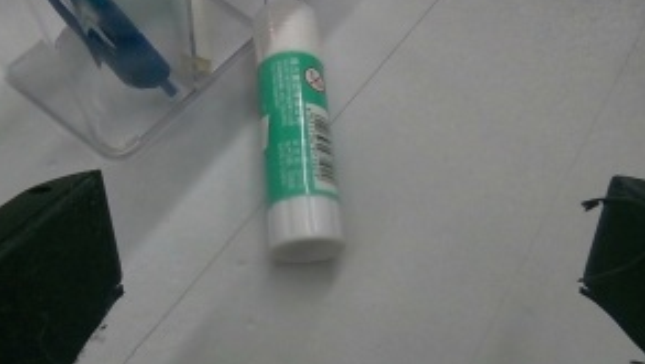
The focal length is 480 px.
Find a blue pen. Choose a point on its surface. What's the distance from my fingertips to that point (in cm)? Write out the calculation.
Where the fingertips would meet: pixel (340, 212), depth ≈ 10.8 cm
Blue pen: pixel (102, 28), depth ≈ 14.4 cm
Forward = object depth - fingertip depth = 14.4 - 10.8 = 3.6 cm
Right of the fingertips ≈ -7.1 cm
Down from the fingertips ≈ -5.8 cm
Distance = √(forward² + right² + down²) = √(3.6² + (-7.1)² + (-5.8)²) = 9.8 cm
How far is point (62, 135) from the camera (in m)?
0.171
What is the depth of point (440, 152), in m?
0.193
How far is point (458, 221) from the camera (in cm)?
18.2
